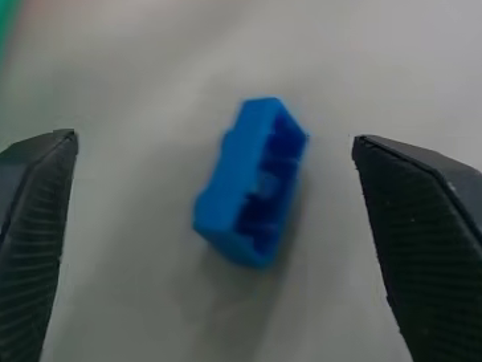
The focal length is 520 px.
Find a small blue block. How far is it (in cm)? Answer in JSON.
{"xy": [252, 183], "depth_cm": 10.5}
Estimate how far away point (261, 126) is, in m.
0.113
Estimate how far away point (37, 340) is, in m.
0.073
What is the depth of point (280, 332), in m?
0.100
